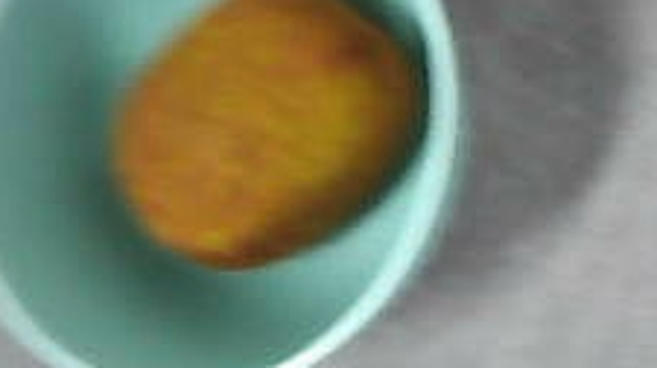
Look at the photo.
Could you tell me whether the golden fruit would fit into a gap 3cm wide? Answer yes or no.
No.
Estimate the distance that separates the golden fruit @ (267, 121) and the bowl @ (24, 223). (Unit: cm)
I get 6.6cm.
What distance is the golden fruit from the camera at? (Unit: cm)
28.1cm, roughly.
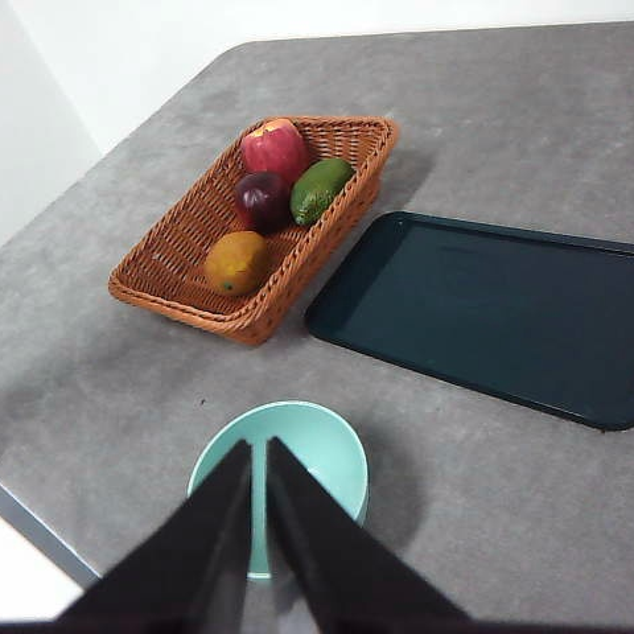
Estimate the distance that separates the green fruit @ (322, 192) and the red apple @ (274, 147). (Unit: cm)
I get 9.2cm.
What distance is the brown wicker basket from the camera at? (Unit: cm)
61.9cm, roughly.
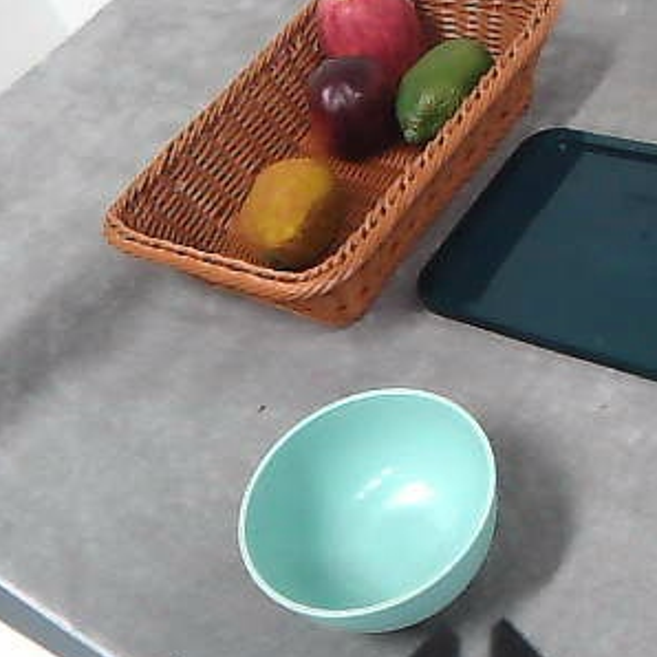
Estimate the distance that separates the wicker basket @ (210, 190) and the green fruit @ (442, 84). (Unit: cm)
I get 16.9cm.
What distance is the wicker basket from the camera at? (Unit: cm)
65.8cm, roughly.
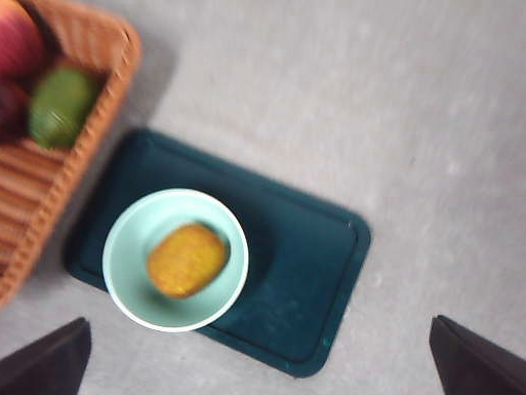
Estimate the distance that separates the plate @ (309, 273) and the bowl @ (127, 284). (Unit: cm)
I get 16.6cm.
What distance is the desk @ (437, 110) from the camera at? (Unit: cm)
48.3cm, roughly.
